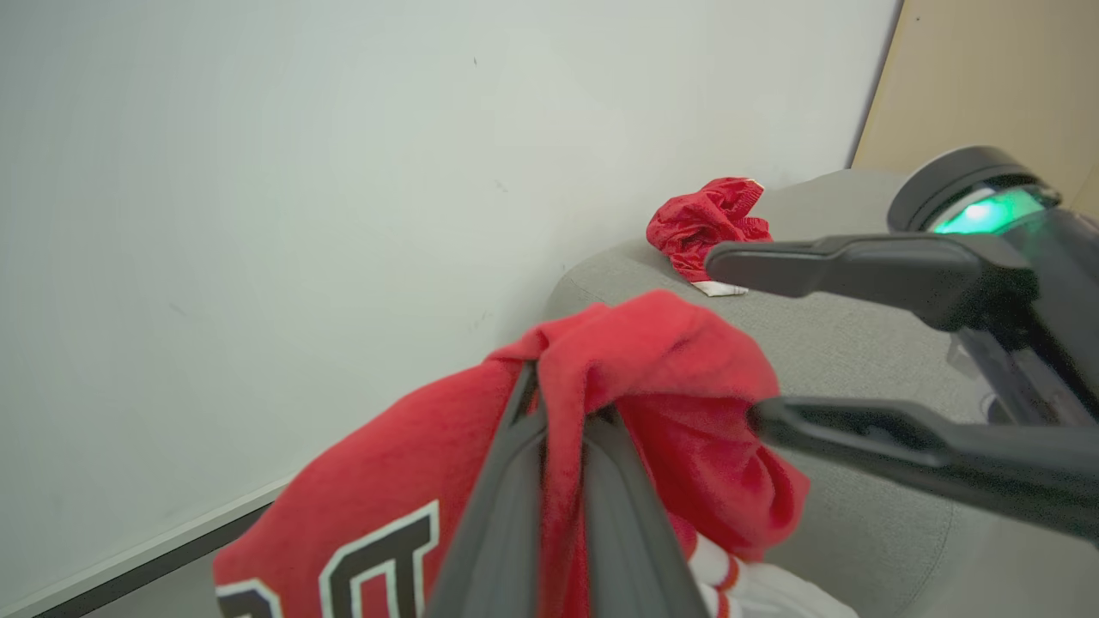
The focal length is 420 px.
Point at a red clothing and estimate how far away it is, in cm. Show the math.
Location: (704, 220)
Edges: (665, 254), (761, 194)
Size in pixels = √((761 - 665)² + (254 - 194)²) = 113 px
True size ≈ 14.1 cm
Depth = focal length × true size / size in pixels = 420 × 14.1 / 113 = 52.4 cm
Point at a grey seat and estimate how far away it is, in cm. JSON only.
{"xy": [883, 542], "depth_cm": 35.6}
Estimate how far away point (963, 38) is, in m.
1.041
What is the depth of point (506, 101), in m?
0.603
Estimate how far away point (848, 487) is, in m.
0.368
